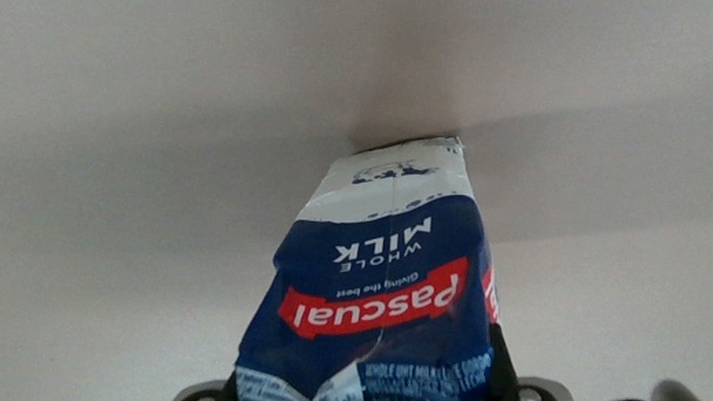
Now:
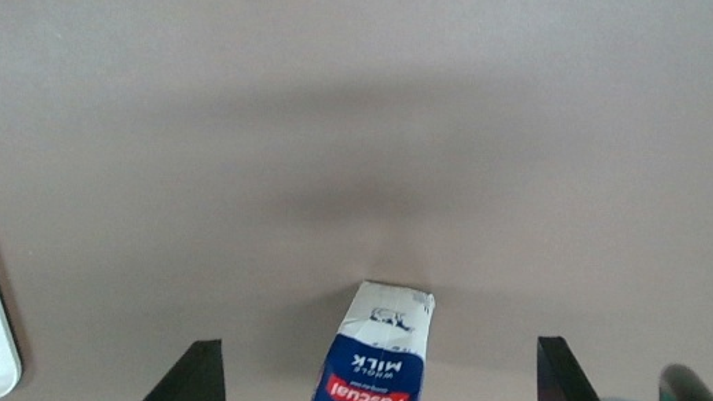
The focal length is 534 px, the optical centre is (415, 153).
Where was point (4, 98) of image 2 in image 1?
out of view
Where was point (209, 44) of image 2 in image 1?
out of view
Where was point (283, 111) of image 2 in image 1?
out of view
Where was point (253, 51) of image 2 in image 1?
out of view
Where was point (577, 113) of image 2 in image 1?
out of view
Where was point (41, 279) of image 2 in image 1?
out of view
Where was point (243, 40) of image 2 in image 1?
out of view
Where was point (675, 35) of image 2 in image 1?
out of view
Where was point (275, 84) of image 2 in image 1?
out of view
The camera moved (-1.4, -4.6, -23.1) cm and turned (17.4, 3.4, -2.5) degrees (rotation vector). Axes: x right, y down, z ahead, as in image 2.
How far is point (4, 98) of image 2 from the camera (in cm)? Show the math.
In image 1: out of view, so can't triangulate
Depth by eye ≈ 50.5 cm
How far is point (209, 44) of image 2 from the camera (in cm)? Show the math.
In image 1: out of view, so can't triangulate
Depth by eye ≈ 48.1 cm
